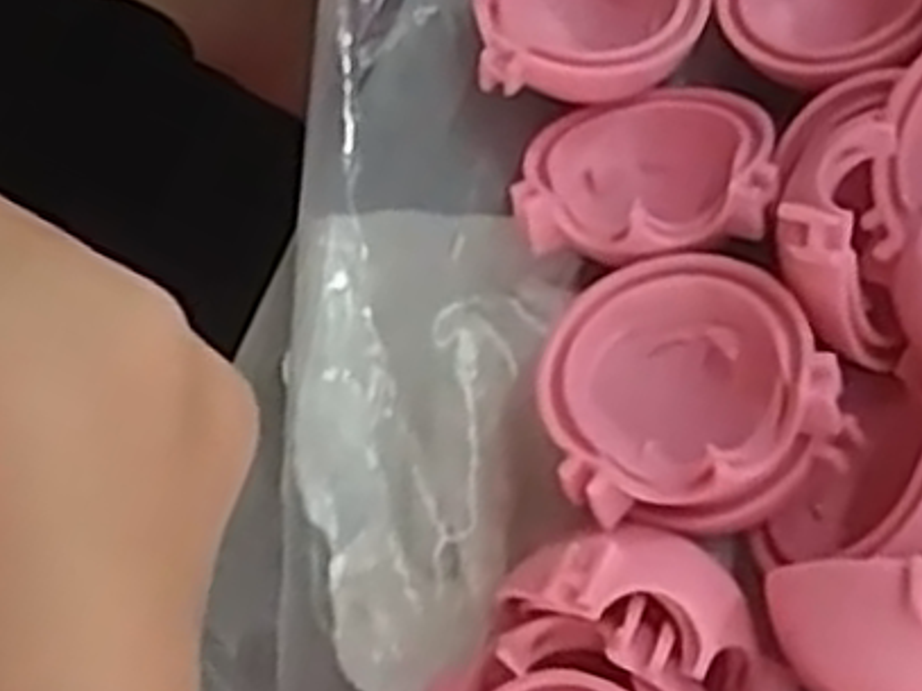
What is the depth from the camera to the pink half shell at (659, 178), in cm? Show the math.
Edges: (509, 193), (775, 144)
Actual size parallel to the image plane ~ 3.3 cm
Size in pixels = sqrt((775 - 509)**2 + (193 - 144)**2) = 270 px
Focal length ~ 1530 px
Distance = focal length * actual size / size in pixels = 1530 * 3.3 / 270 = 18.7 cm
